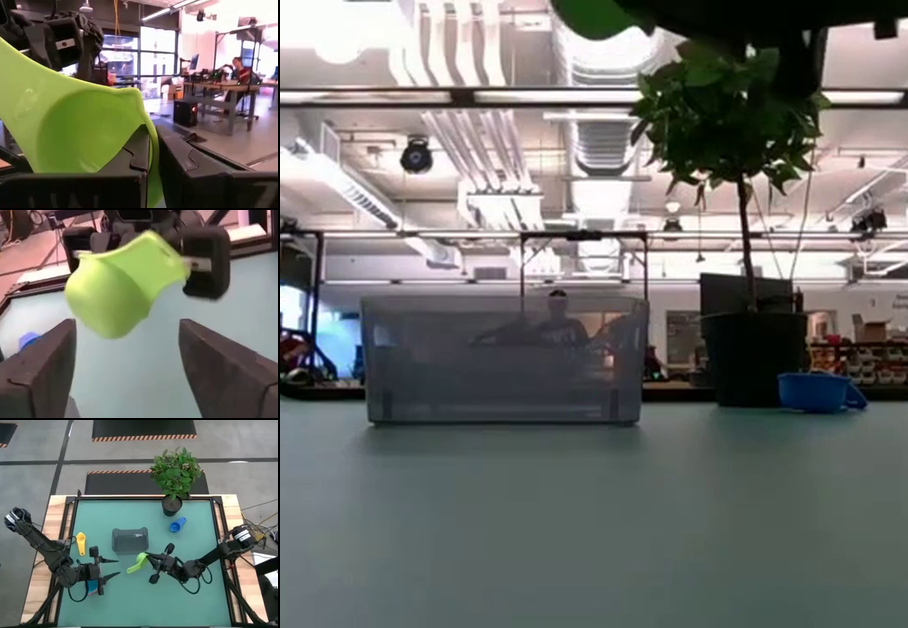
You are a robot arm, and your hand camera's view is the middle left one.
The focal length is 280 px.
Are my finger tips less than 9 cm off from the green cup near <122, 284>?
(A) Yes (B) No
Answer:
A
